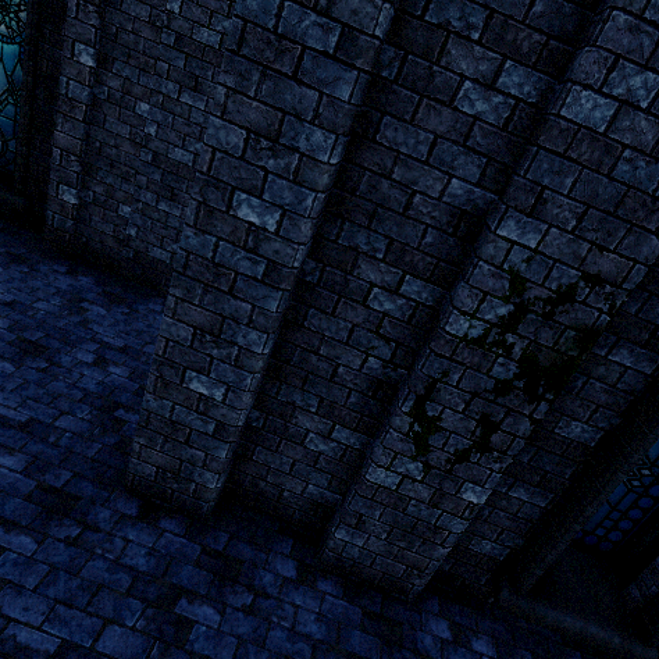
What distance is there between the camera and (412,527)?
12.8 ft

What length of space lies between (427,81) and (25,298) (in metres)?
5.78

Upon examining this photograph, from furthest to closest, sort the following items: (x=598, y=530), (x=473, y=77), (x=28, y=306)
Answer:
(x=28, y=306), (x=598, y=530), (x=473, y=77)

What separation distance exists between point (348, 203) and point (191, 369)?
69.5 inches

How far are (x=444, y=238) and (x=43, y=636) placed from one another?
3.81 meters

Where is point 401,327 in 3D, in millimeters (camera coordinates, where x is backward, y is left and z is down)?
(-3409, -563, -28)

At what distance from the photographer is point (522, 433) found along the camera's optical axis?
3.29 meters

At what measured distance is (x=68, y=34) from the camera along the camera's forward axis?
568 centimetres

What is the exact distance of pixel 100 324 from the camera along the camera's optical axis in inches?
240

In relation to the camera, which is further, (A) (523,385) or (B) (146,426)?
(B) (146,426)

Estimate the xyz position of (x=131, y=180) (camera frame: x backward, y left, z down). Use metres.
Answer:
(-6.47, 2.83, -2.18)

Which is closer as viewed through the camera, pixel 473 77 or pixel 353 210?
pixel 473 77

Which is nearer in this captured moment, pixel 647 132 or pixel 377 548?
pixel 647 132

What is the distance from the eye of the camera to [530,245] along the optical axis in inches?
105

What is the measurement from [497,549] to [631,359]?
7.25 feet

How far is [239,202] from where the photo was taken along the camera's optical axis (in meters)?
2.91

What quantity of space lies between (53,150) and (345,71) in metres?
5.74

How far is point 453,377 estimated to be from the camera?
3.19 m

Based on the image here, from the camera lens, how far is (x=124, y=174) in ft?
21.2

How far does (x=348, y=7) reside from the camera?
2.30 meters

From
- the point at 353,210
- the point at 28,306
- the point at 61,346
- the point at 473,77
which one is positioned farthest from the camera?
the point at 28,306

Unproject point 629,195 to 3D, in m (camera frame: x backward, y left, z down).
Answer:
(-2.44, -1.77, -0.79)

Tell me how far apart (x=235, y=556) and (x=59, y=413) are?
7.54 feet
